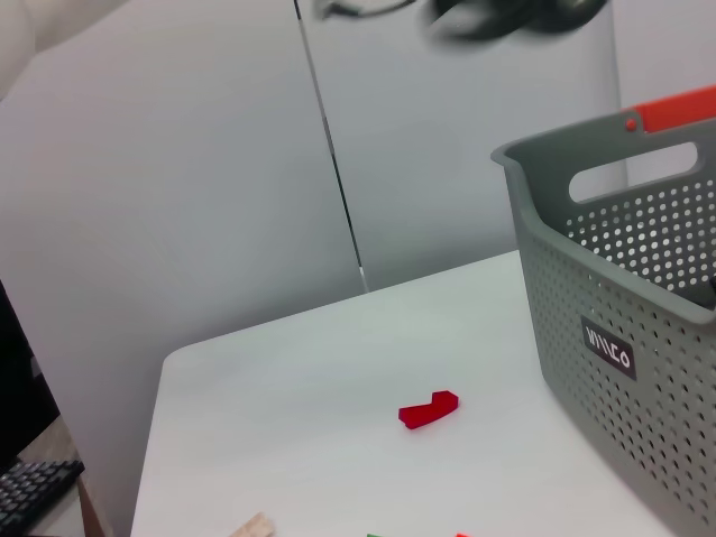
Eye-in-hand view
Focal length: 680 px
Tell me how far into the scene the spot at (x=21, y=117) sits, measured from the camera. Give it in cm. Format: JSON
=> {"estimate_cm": 72.0}
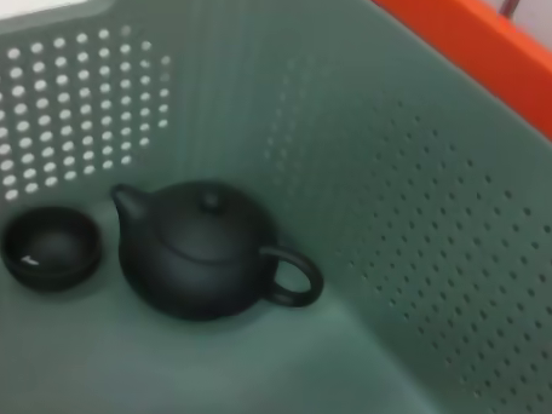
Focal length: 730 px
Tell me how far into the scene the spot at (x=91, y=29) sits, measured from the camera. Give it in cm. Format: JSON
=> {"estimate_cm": 31.2}
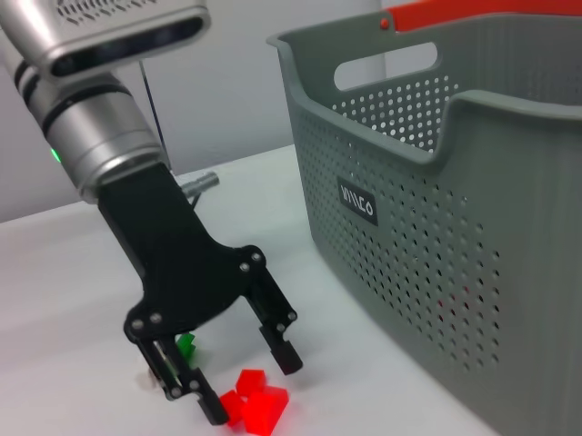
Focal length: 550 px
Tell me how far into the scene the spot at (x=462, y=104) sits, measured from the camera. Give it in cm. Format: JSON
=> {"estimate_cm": 22.8}
